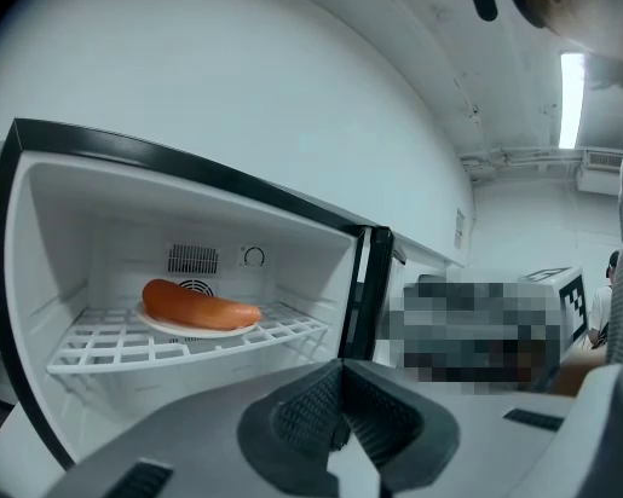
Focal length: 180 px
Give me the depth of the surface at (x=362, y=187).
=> Approximately 1120 mm
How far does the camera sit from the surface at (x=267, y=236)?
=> Approximately 404 mm
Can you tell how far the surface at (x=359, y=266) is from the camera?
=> Approximately 297 mm
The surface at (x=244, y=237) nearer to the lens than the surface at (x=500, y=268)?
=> Yep
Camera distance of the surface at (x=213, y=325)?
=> Approximately 209 mm
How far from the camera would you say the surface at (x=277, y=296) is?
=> Approximately 419 mm
